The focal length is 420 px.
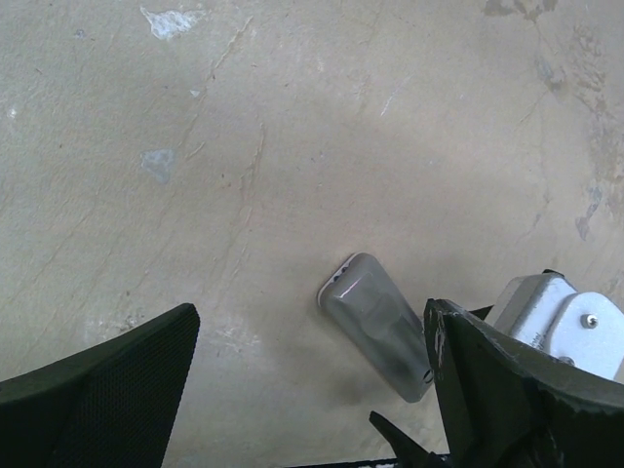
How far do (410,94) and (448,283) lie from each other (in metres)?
0.154

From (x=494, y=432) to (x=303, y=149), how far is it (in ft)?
0.646

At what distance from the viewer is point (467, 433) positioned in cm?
12.0

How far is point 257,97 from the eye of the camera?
0.242 metres

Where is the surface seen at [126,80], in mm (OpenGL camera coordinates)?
(-91, 75, -211)

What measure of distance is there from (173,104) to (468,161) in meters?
0.225

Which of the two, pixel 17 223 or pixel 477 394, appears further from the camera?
pixel 17 223

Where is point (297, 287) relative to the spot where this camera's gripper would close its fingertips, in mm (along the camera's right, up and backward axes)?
(-11, -9, -126)

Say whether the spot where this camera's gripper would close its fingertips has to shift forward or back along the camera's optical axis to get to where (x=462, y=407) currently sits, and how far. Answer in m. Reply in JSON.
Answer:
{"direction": "back", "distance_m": 0.024}

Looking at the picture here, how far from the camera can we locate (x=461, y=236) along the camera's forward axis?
33.9 cm

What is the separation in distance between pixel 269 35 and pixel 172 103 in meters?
0.068

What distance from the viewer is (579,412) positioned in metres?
0.064

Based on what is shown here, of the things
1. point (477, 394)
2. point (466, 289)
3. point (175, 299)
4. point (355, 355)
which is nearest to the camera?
point (477, 394)

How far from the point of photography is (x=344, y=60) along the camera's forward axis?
264 mm

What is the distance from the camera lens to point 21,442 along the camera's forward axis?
70mm

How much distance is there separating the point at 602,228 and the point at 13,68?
524mm

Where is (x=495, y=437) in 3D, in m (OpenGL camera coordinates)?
(0.045, -0.050, -0.098)

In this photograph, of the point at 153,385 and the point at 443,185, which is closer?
the point at 153,385

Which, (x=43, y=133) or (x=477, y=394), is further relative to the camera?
(x=43, y=133)

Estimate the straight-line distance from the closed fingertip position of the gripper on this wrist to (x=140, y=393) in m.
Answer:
0.062

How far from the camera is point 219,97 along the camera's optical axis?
0.232m

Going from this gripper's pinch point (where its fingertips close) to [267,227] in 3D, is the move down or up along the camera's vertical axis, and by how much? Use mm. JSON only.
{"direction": "up", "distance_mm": 29}

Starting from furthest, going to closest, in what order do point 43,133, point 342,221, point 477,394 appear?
point 342,221
point 43,133
point 477,394

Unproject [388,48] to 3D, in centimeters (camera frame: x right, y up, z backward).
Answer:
(5.2, 12.4, -27.7)

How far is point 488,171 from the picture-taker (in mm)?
342

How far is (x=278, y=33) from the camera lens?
0.242m

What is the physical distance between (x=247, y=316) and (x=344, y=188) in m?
0.103
